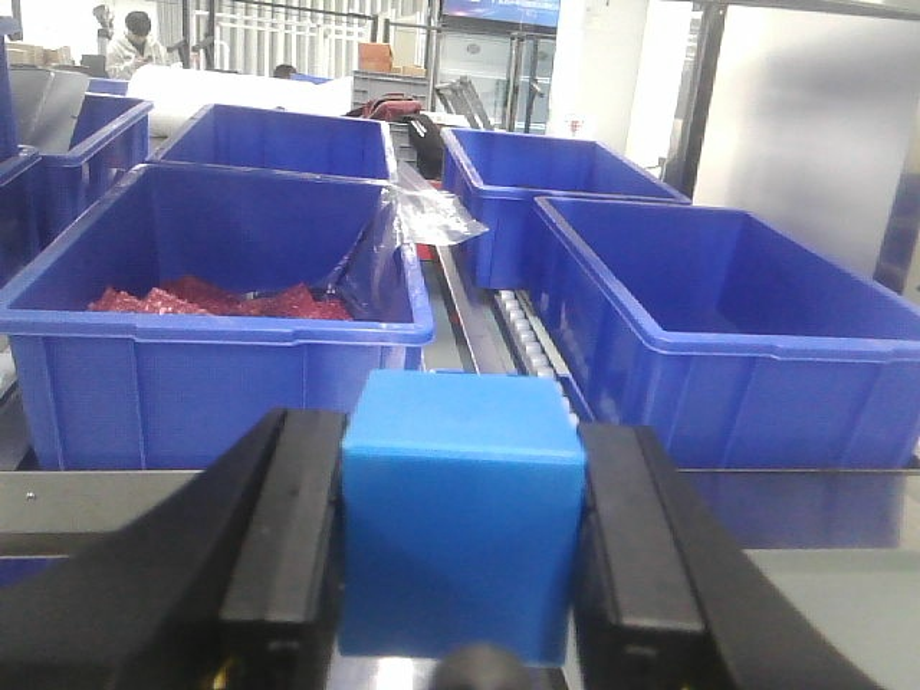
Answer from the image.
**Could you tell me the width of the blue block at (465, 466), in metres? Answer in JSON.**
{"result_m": 0.03}

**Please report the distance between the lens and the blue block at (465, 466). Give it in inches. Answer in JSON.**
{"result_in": 4}

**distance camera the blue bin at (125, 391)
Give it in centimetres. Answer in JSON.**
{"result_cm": 60}

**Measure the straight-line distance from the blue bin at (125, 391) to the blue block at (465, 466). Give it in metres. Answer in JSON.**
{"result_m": 0.57}

